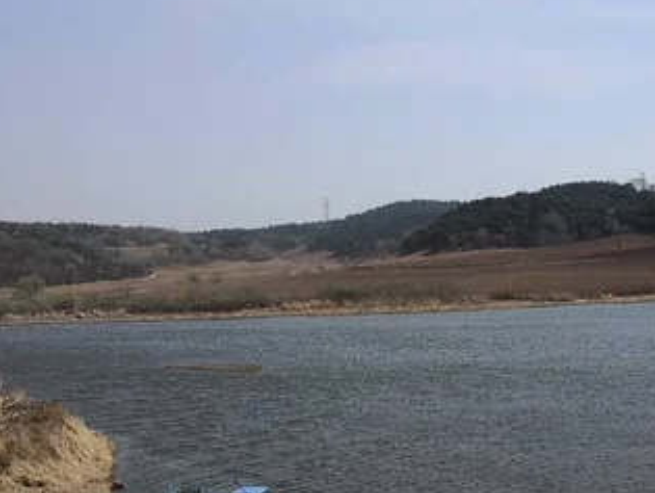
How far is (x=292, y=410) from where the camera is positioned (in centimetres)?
3138

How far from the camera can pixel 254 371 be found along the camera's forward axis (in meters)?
43.9

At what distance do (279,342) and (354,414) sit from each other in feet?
104

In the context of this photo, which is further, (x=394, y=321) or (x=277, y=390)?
(x=394, y=321)

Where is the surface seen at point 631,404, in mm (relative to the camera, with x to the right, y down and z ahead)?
(8650, 4505, 28810)

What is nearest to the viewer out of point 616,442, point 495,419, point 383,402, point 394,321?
point 616,442

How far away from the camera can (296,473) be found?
21674 millimetres

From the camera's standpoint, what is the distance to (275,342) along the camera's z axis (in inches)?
2424

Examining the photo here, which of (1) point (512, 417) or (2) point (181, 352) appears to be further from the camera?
(2) point (181, 352)

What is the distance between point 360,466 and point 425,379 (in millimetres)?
16424

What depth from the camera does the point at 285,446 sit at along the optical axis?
25124 mm

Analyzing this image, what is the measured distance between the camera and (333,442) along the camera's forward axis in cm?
2530

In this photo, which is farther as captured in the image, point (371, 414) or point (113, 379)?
point (113, 379)

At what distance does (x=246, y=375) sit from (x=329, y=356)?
26.8 ft

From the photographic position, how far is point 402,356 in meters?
48.1

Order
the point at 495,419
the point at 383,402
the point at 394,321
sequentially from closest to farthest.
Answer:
the point at 495,419 → the point at 383,402 → the point at 394,321

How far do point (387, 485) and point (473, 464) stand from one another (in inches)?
96.8

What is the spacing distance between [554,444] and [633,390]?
9.63 metres

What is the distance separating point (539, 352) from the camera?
46.2 m

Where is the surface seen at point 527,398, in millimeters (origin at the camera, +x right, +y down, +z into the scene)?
(6159, 4689, 31289)

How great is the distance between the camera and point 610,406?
28605 mm

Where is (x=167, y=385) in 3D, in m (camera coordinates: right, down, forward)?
(-6.22, 5.43, 39.79)

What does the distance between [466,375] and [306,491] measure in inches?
775
